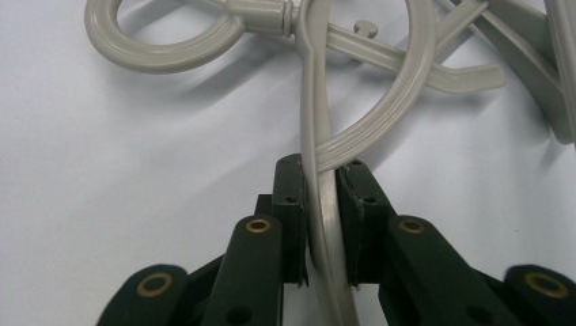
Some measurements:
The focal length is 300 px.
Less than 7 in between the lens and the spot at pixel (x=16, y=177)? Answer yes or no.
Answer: yes
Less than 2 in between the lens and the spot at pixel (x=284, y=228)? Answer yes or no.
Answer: no
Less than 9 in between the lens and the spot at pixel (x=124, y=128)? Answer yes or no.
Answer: yes
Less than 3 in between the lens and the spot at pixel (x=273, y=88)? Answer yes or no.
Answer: no
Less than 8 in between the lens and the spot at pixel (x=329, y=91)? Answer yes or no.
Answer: yes
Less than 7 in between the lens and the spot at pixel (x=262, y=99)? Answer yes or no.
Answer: yes
